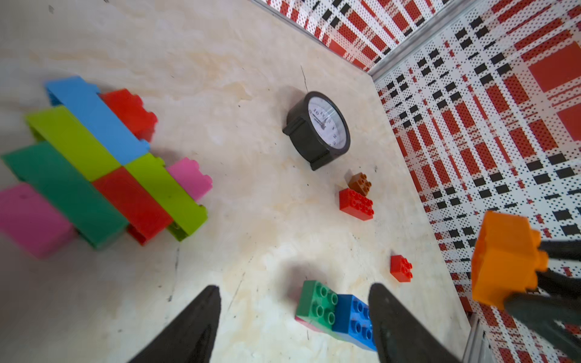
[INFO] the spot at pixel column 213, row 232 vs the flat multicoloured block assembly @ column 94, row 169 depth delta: 6.3 cm
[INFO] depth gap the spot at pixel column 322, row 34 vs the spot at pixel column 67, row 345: 42.6 cm
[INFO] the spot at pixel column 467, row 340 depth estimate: 46.6 cm
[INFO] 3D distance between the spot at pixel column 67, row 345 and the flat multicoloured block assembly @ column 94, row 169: 9.8 cm
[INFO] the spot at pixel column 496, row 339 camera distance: 53.2 cm
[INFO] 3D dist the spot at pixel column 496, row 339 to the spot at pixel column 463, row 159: 45.1 cm
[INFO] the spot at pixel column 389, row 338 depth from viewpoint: 7.7 cm
